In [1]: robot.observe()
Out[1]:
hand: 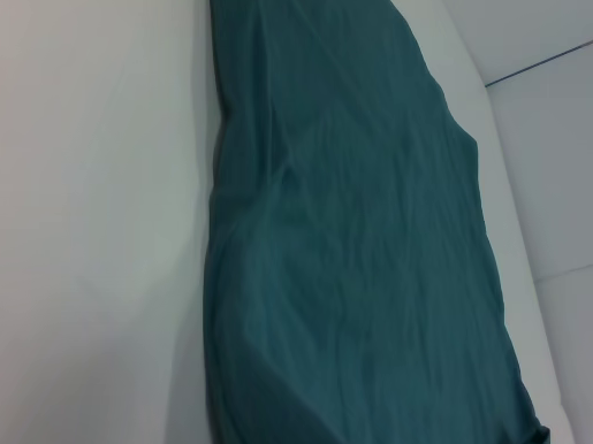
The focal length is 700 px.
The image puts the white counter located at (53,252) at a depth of 19.5 cm.
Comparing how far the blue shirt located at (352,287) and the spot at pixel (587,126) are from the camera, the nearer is the blue shirt located at (352,287).
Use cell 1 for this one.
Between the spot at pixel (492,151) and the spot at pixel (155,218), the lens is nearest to the spot at pixel (155,218).
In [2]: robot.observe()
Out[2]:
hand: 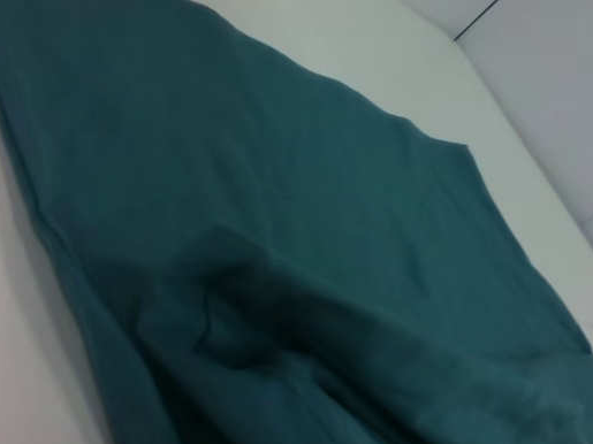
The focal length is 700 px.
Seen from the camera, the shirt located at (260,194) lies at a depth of 38.9 cm.
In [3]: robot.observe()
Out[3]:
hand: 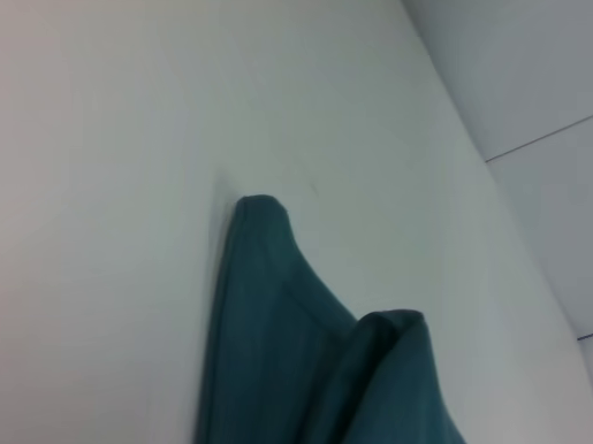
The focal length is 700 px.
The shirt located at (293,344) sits 25.4 cm from the camera.
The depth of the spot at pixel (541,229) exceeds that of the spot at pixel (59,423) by 86.0 cm.
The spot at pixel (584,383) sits 99.3 cm from the camera.
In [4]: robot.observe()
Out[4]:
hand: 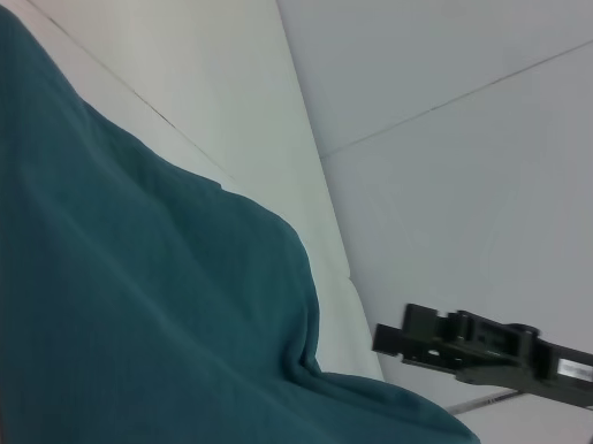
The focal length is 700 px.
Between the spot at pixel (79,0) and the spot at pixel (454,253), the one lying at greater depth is the spot at pixel (454,253).
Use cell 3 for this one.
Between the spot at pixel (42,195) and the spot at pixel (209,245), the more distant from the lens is the spot at pixel (209,245).
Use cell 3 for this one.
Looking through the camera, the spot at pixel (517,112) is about 92.0 cm away.
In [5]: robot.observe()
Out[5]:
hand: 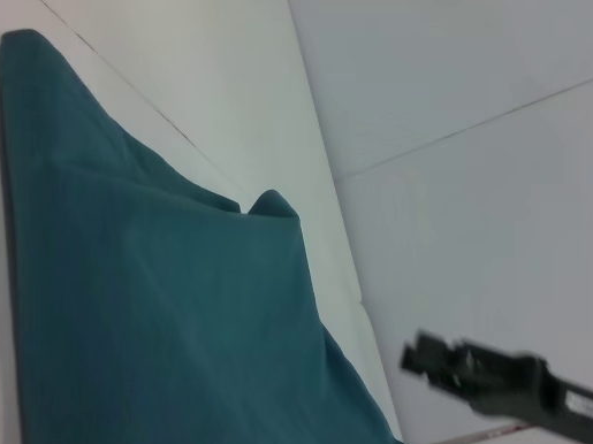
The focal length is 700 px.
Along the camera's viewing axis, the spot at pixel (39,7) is 36.2 cm out.
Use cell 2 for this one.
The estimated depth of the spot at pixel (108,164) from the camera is 31.1 cm.
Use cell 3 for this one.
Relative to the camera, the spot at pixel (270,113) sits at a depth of 33.1 cm.
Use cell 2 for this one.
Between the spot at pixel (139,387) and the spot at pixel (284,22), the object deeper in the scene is the spot at pixel (284,22).
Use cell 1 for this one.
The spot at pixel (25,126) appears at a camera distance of 20.2 cm.
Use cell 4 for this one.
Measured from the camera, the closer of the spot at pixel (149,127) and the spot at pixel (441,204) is the spot at pixel (149,127).
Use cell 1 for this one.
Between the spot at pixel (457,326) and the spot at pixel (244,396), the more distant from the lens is the spot at pixel (457,326).
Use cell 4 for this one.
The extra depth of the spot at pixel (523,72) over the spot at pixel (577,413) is 12.1 cm.
